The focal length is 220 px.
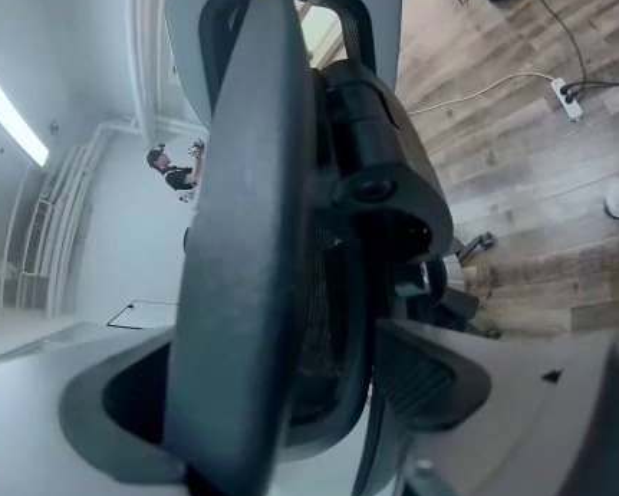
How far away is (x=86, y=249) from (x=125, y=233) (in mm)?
637

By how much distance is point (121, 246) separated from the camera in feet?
8.020

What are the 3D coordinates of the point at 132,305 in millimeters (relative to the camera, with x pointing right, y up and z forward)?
(-2101, -778, 2131)

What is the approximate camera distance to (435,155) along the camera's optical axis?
1.035 meters

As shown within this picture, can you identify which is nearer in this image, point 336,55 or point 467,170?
point 467,170

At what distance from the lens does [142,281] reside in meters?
2.568

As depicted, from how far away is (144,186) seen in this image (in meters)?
2.660

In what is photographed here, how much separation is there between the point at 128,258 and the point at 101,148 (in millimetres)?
1745

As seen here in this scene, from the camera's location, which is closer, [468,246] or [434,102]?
[468,246]

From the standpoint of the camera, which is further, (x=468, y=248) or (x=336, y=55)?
(x=336, y=55)

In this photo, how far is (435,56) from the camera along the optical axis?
0.941 metres

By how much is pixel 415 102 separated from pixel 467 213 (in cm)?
75.8

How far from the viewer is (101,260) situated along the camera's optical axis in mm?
2270

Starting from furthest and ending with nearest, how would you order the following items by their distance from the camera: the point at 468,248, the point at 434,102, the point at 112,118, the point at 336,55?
the point at 112,118 → the point at 336,55 → the point at 434,102 → the point at 468,248

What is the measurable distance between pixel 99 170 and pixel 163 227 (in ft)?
4.678

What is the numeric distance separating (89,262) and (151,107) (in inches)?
95.33

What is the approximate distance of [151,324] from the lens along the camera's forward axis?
1.714 m

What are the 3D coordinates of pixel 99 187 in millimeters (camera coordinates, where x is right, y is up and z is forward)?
(-3129, 810, 2285)

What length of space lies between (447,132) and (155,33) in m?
3.025

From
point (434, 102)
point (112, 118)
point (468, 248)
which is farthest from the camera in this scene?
point (112, 118)

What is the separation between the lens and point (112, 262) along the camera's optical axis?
2.362 metres

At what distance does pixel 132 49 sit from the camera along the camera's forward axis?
113.8cm

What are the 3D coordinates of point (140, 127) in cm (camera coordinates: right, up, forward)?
(-232.8, 162.5, 215.6)
